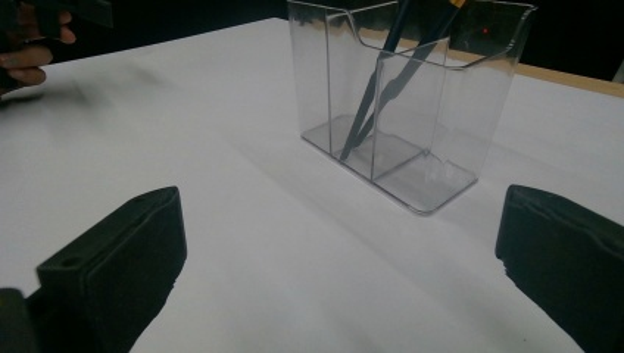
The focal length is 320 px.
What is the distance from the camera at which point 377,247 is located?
0.170m

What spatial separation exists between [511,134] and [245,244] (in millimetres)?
221

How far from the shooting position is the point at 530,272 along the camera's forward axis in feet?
0.252

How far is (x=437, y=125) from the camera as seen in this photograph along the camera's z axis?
149mm

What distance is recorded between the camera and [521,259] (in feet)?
0.259

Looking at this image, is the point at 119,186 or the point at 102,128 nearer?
the point at 119,186

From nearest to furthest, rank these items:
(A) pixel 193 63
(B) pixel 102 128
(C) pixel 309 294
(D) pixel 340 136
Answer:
(C) pixel 309 294 < (D) pixel 340 136 < (B) pixel 102 128 < (A) pixel 193 63

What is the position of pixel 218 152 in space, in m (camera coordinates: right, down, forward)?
(-0.074, -0.019, 0.254)

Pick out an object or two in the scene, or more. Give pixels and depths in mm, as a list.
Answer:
- brushes [392,90]: 162 mm
- holder [401,111]: 163 mm

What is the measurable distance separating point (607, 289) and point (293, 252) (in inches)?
5.13

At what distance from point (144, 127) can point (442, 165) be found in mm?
259

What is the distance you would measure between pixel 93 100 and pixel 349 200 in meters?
0.317

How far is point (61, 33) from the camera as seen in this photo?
34.2 cm

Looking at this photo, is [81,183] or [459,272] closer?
[459,272]

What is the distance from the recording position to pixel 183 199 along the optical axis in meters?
0.210

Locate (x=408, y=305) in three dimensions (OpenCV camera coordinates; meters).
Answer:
(0.044, 0.058, 0.144)

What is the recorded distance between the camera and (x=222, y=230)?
0.611 feet

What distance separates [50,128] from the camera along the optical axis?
0.987ft
